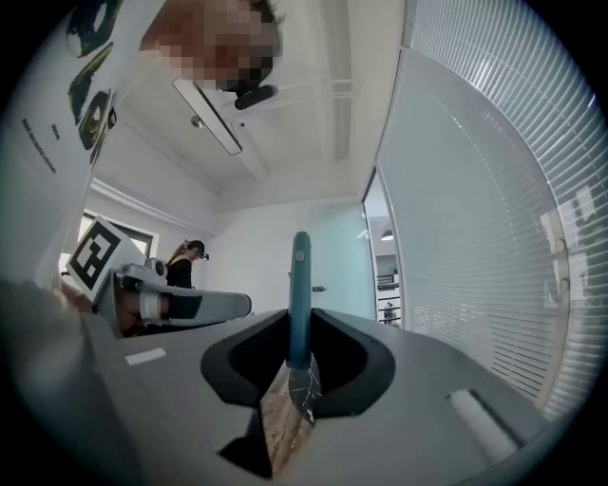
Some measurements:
does the utility knife seen at <299, 279> sit further than 0.2 metres away from the lens
1) Yes
2) No
-> 2)
Looking at this photo, what's the depth of pixel <398, 174>?
1) 0.53 metres
2) 1.01 metres
-> 2)
how far away is pixel <267, 284> from the camera in this shot
1) 10.42 metres
2) 1.04 metres
3) 2.25 metres
4) 4.84 metres
-> 3)
closer to camera: pixel <308, 162> or pixel <231, 265>?
1) pixel <231, 265>
2) pixel <308, 162>
-> 1)
distance from camera to pixel <408, 159>?
1) 0.83 metres
2) 1.24 metres
3) 1.85 metres
-> 1)
Who's closer to the camera, pixel <322, 283> or pixel <256, 224>?
1) pixel <322, 283>
2) pixel <256, 224>
-> 1)
